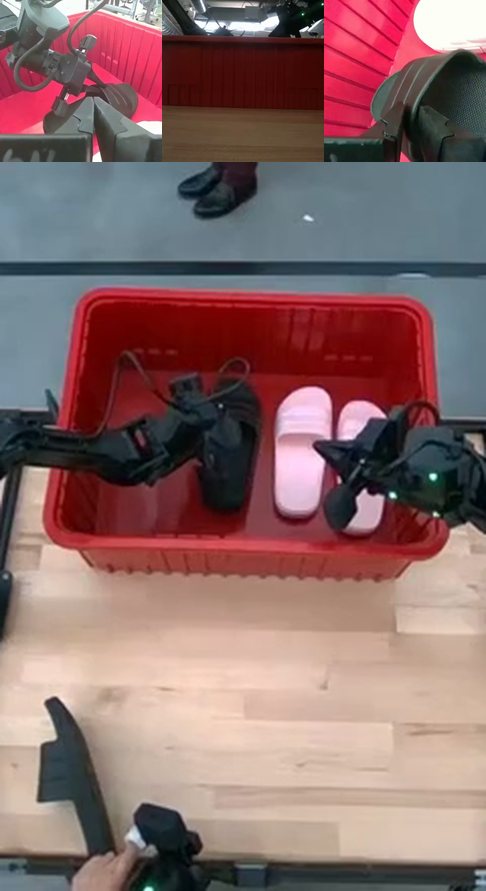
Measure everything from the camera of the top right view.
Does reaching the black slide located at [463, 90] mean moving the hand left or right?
Right, as far as I can tell.
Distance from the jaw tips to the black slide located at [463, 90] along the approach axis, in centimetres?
Still 3.1 centimetres.
